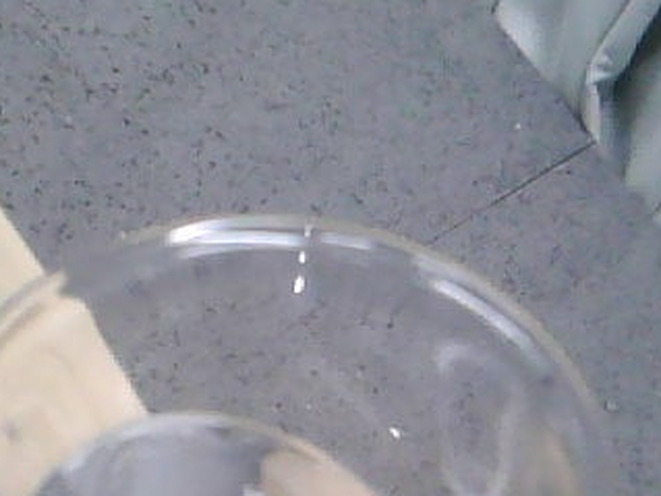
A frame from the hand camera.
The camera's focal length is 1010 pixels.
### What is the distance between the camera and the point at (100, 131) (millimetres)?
Estimated at 330mm.

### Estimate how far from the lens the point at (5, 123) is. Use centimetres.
About 30.9cm from the camera.

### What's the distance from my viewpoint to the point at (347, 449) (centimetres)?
I'd estimate 20.5cm.

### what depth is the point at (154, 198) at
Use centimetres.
Approximately 32.8cm.

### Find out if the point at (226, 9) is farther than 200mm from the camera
yes

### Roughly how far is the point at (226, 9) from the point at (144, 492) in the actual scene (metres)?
About 0.302m, straight-line.

